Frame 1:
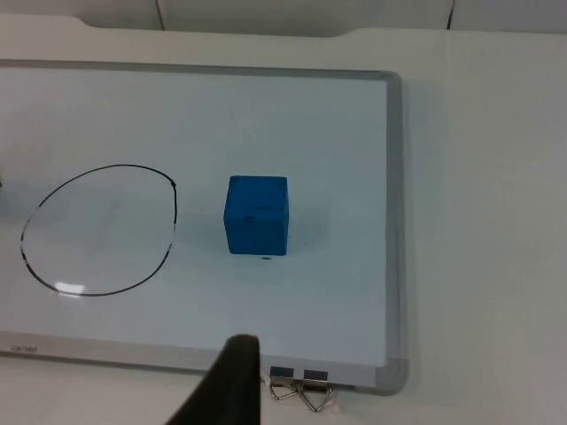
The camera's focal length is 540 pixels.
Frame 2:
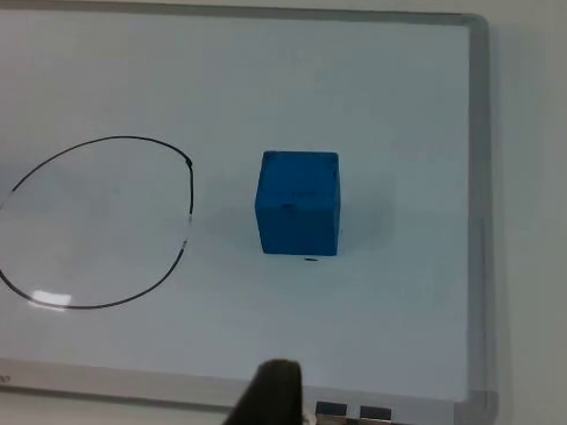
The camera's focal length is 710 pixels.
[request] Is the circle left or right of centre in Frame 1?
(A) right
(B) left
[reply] B
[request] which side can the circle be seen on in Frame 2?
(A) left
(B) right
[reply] A
